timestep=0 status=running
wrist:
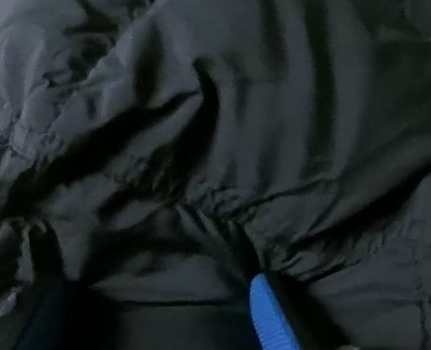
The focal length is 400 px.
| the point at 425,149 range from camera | 11 centimeters |
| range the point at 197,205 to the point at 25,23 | 8 centimeters |
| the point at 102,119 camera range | 10 centimeters |
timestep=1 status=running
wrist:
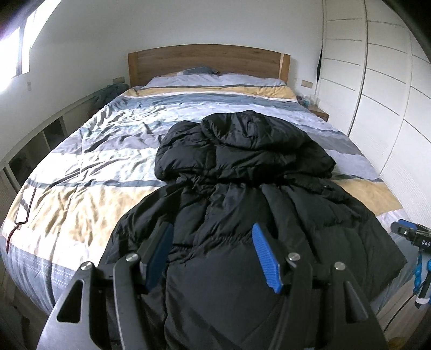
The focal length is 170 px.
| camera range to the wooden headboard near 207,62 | 153 centimeters |
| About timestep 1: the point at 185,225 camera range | 28 centimeters |
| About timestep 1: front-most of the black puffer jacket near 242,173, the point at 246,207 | the point at 246,207 |
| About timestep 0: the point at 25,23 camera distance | 11 centimeters |
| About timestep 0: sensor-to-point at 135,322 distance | 11 centimeters |
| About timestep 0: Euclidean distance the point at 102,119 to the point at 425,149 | 10 centimeters |
